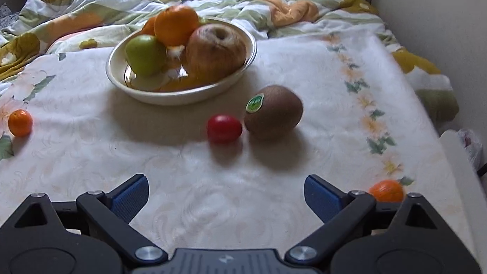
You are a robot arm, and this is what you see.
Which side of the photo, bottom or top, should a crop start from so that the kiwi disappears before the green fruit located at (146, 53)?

Bottom.

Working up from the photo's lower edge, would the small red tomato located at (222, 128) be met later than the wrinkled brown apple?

No.

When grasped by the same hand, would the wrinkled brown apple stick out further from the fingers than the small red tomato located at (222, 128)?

Yes.

